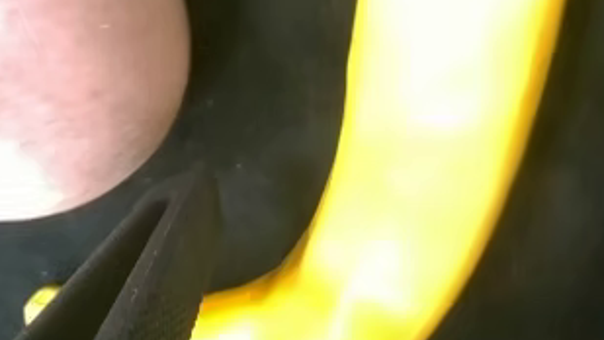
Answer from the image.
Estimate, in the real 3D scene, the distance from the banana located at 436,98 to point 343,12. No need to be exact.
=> Somewhere around 0.04 metres.
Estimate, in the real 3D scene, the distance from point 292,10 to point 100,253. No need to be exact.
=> Somewhere around 0.06 metres.
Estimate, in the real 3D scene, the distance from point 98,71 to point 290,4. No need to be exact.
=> Somewhere around 0.04 metres.
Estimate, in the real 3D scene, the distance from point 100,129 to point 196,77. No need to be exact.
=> Somewhere around 0.03 metres.
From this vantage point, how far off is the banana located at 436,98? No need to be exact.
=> It's roughly 0.10 metres from the lens.
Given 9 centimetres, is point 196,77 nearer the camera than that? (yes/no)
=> no
